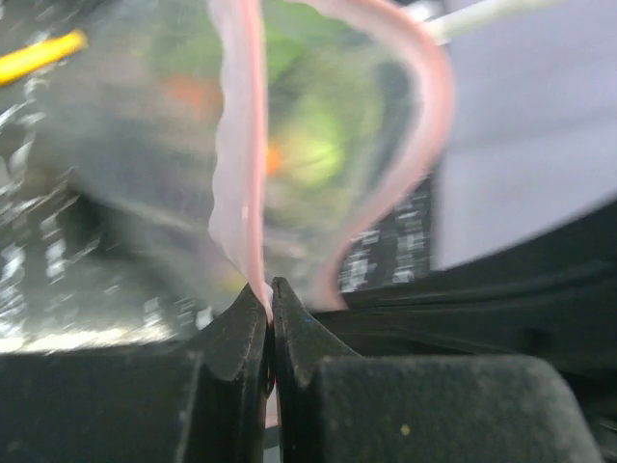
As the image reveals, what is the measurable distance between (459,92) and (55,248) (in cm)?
83.7

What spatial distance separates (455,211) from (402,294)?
799mm

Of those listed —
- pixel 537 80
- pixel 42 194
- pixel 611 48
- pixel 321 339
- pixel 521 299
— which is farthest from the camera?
pixel 537 80

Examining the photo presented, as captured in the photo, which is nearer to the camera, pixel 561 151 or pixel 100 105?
pixel 100 105

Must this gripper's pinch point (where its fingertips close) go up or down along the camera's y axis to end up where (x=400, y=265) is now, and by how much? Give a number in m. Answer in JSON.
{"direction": "down", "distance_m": 0.041}

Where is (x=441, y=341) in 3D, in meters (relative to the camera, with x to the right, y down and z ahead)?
(0.041, 0.035, 0.134)

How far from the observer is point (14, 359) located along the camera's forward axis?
0.104 ft

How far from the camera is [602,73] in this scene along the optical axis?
735 millimetres

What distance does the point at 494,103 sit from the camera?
856 millimetres

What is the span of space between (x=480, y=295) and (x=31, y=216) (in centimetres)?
36.2

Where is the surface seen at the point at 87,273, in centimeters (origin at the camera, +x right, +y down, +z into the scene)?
(-20.8, 3.9, 37.5)

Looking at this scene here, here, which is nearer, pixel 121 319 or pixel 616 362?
pixel 616 362

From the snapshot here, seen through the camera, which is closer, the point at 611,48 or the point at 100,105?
the point at 100,105

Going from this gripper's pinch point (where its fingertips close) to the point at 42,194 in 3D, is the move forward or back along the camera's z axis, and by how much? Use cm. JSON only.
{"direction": "forward", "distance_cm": 20.1}

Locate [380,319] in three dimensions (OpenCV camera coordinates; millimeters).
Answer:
(25, 31, 148)

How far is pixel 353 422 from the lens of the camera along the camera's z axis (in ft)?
0.101

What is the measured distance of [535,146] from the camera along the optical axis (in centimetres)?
79.7

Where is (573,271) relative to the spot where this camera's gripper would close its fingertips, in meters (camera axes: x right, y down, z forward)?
(0.088, -0.008, -0.027)

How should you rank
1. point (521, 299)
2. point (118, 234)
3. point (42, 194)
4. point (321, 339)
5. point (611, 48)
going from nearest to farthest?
point (321, 339) → point (521, 299) → point (42, 194) → point (118, 234) → point (611, 48)

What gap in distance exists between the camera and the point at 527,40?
2.692ft

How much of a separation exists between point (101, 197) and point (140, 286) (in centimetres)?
9.8

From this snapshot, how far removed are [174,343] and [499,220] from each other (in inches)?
26.08

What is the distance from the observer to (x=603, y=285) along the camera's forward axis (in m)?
0.115

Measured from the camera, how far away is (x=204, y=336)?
89 millimetres

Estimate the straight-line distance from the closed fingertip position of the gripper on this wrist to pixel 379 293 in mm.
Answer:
40

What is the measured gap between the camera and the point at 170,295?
1.425 feet
